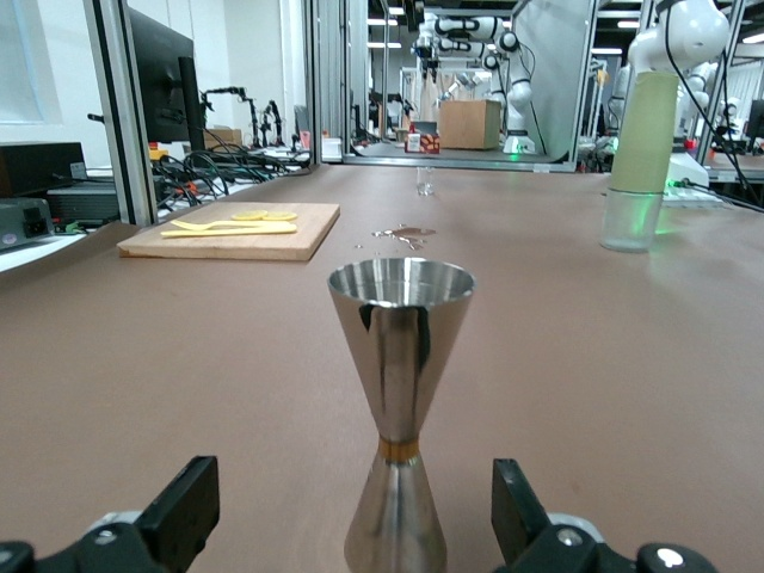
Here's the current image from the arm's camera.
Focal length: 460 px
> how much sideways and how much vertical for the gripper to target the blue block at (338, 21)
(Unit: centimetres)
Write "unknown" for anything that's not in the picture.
unknown
